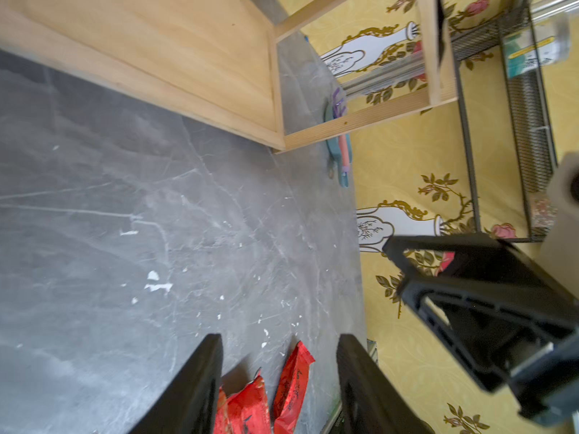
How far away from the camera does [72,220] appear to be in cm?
15.5

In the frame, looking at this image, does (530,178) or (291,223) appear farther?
(530,178)

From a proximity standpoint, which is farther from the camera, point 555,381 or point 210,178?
point 210,178

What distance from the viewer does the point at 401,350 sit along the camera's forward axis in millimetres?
718

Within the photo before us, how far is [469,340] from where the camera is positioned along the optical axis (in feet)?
0.539

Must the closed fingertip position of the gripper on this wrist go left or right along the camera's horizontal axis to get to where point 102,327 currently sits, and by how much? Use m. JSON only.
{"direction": "left", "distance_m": 0.127}

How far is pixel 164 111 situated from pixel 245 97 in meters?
0.108

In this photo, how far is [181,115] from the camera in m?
0.236

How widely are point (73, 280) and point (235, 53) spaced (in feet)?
0.898

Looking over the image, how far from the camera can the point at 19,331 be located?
131 mm

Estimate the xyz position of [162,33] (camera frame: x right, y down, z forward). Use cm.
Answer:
(-11.2, -15.1, 20.2)

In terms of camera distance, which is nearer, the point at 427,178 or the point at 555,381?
the point at 555,381

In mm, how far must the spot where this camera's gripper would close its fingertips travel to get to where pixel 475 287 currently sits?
122

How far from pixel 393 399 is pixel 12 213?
0.204 m

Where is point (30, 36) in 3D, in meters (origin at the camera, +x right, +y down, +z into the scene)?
(-0.147, -0.096, 0.126)

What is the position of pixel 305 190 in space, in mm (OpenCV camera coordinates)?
(28, -47, 454)

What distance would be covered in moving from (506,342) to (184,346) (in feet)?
0.774

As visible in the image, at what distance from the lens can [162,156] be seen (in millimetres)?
214

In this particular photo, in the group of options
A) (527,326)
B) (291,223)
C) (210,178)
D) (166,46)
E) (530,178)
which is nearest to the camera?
(527,326)

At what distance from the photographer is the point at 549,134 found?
51.7 centimetres

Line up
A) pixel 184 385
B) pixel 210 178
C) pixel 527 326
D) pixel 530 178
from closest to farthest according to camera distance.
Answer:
pixel 184 385 → pixel 527 326 → pixel 210 178 → pixel 530 178

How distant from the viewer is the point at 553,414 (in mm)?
145

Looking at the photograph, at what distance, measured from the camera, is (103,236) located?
6.68 inches

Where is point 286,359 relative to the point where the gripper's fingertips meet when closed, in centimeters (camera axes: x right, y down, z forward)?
(0.0, 14.3, 25.7)

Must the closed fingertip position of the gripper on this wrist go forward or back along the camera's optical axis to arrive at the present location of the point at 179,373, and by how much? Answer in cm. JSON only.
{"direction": "back", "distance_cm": 2.3}

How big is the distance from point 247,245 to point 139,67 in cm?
19.9

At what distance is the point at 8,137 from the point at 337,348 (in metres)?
0.207
